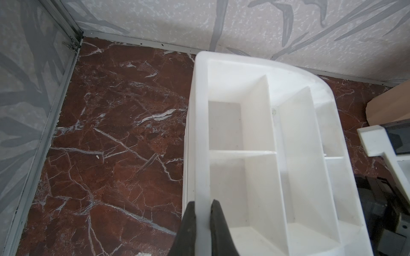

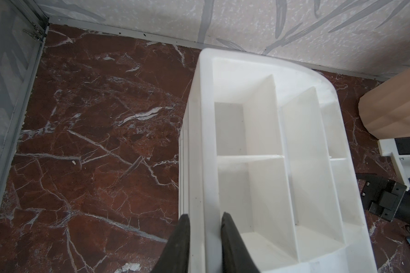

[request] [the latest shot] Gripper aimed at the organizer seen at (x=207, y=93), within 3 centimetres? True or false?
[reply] False
